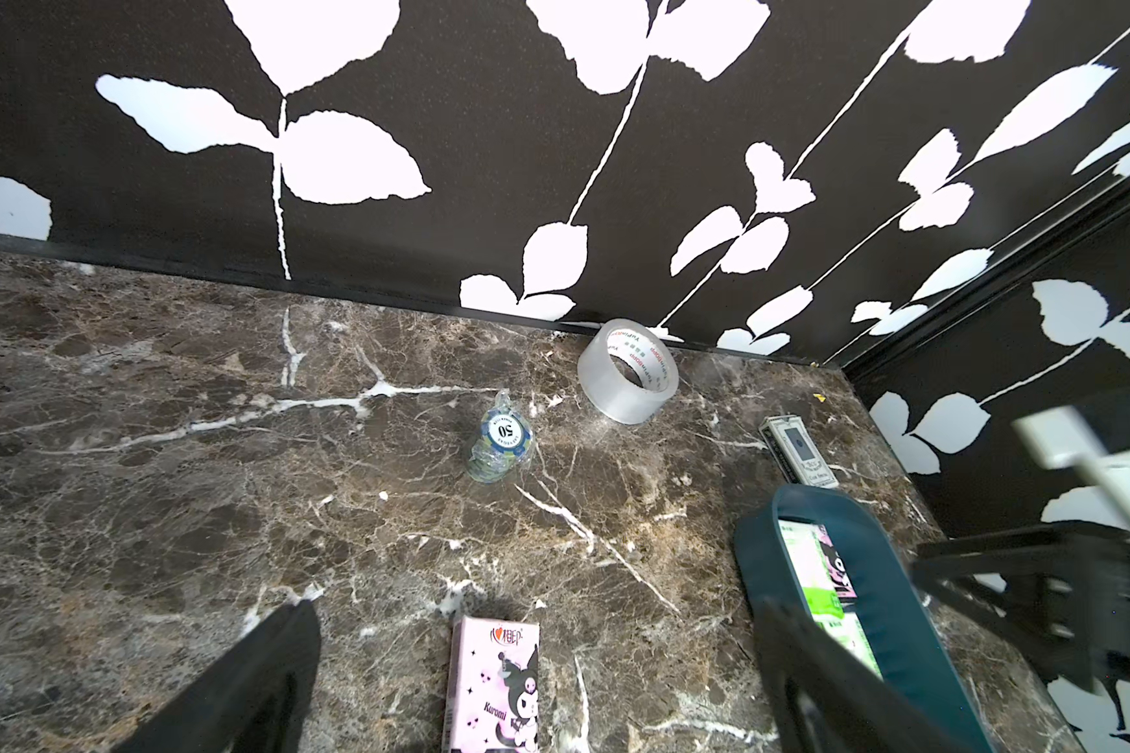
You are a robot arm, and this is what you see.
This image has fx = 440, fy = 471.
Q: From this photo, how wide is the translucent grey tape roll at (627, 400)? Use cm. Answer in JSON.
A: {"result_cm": 9.3}
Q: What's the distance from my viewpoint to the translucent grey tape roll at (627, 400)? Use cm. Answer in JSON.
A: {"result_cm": 43.5}
